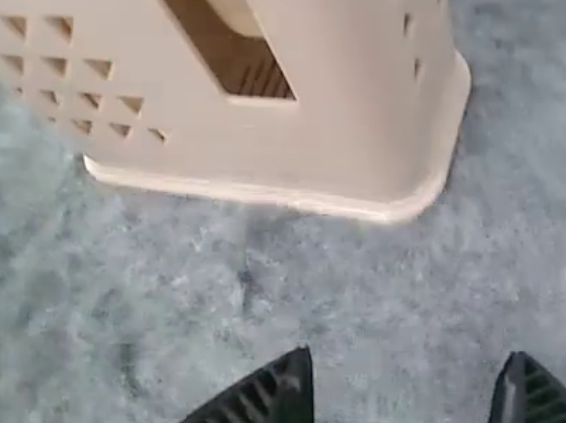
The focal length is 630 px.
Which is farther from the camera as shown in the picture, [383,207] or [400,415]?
[383,207]

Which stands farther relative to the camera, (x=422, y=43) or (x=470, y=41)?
(x=470, y=41)

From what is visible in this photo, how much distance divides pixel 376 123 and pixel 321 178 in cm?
3.4

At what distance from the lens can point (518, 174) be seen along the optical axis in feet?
0.64

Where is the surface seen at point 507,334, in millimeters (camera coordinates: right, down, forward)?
(64, 35, 173)

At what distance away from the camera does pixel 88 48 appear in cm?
18.5

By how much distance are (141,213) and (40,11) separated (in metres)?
0.08

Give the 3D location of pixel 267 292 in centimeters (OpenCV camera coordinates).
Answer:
(-0.5, 2.6, 20.7)

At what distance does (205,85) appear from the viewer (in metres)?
0.18

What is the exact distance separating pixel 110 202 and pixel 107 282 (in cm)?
3.4

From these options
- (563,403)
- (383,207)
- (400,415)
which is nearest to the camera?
(563,403)

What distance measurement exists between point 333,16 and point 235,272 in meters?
0.10

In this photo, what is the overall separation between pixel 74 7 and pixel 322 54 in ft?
0.21

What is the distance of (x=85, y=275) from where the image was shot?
0.23 m

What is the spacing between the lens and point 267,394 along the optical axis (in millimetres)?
114

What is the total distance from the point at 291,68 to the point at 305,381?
0.07 m

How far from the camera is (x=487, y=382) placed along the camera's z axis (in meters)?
0.17

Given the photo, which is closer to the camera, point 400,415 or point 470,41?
point 400,415

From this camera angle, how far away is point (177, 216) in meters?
0.23

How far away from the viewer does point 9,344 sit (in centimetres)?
23.2

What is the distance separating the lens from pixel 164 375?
0.671 ft

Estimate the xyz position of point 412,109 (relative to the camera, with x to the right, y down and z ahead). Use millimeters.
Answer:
(38, -30, 184)

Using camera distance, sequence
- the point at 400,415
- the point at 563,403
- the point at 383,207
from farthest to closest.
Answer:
the point at 383,207 > the point at 400,415 > the point at 563,403
